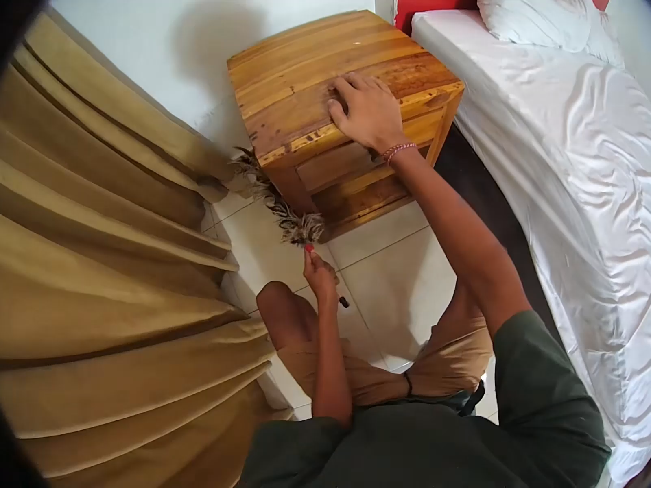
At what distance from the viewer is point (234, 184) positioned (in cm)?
98.1

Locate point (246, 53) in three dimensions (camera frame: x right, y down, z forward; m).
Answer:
(-0.201, -0.451, 0.445)

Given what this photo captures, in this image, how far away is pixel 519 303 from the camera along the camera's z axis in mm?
224

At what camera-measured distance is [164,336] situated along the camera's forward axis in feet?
1.304

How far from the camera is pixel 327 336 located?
18.75 inches

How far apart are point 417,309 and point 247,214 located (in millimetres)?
735

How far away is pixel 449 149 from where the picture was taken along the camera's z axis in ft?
2.136

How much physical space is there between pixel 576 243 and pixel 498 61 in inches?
17.05

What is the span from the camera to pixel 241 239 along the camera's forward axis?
0.937 m

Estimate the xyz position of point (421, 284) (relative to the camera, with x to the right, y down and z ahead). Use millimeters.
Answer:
(330, 143, 816)

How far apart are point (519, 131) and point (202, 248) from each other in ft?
2.977

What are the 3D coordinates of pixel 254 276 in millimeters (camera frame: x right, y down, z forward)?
(-266, 119, 898)

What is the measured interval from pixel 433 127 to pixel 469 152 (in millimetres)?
188

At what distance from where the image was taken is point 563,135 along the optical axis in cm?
28.5

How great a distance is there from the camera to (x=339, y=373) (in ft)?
1.482

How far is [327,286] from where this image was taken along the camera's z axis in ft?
1.694
